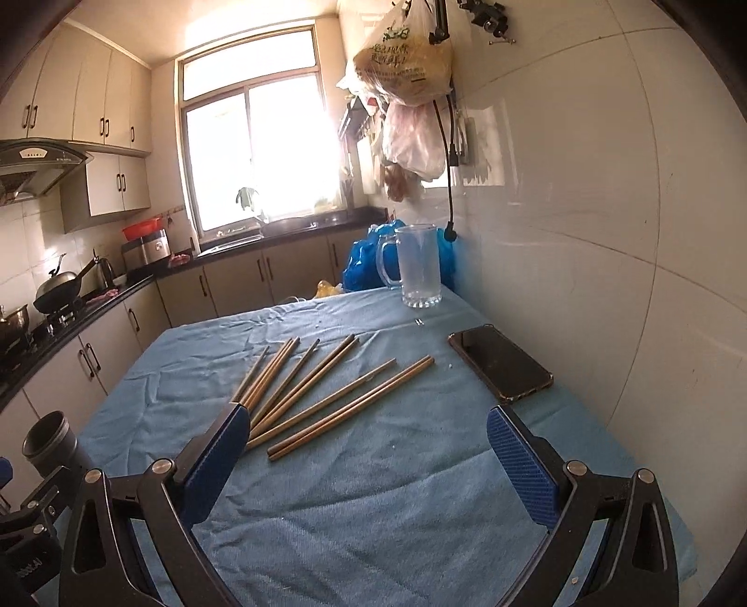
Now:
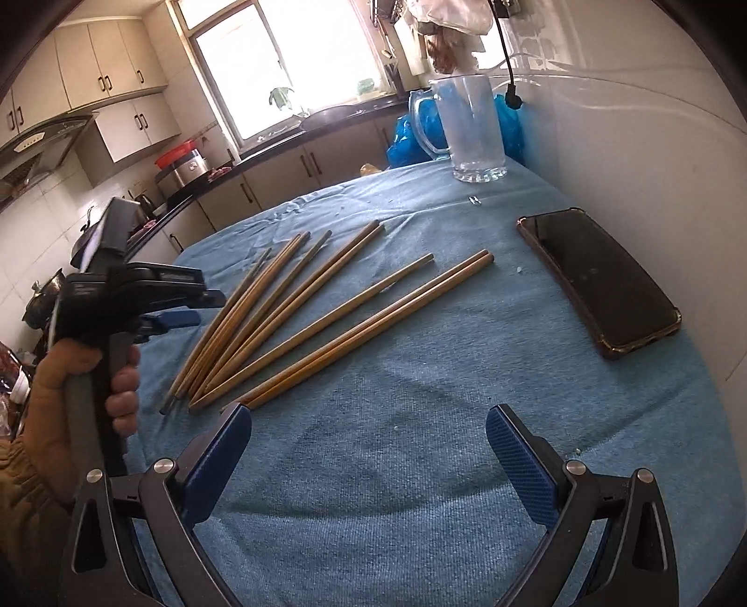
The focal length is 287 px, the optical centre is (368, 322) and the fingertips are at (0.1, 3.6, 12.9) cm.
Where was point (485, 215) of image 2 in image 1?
[427, 333]
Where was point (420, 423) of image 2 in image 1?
[406, 443]
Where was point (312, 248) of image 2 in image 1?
[307, 351]
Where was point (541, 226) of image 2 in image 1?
[465, 338]
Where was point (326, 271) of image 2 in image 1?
[324, 367]
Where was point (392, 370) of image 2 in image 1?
[383, 420]
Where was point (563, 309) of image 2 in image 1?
[477, 384]
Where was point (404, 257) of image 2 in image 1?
[377, 360]
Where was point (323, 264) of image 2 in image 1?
[320, 362]
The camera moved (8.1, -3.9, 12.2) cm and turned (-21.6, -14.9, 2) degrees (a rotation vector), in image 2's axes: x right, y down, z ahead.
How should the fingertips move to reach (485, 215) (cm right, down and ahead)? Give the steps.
Match in image 1: (427, 333)
Lens distortion: too large to triangulate
Depth ≈ 26.2 cm
Right of the camera ≈ 12.0 cm
Down from the camera ≈ -11.0 cm
From the fingertips = (right, down, depth) - fingertips = (12.0, -11.0, 26.2) - (0.1, 3.6, 12.9) = (11.9, -14.6, 13.3) cm
Between the fingers? no
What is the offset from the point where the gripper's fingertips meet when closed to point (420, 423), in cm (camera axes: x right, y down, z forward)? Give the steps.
Match in image 1: (406, 443)
Lens distortion: too large to triangulate
Depth ≈ 14.2 cm
Right of the camera ≈ 2.7 cm
Down from the camera ≈ 5.3 cm
From the fingertips = (right, down, depth) - fingertips = (2.7, 5.3, 14.2) - (0.1, 3.6, 12.9) = (2.6, 1.7, 1.3) cm
Between the fingers? no
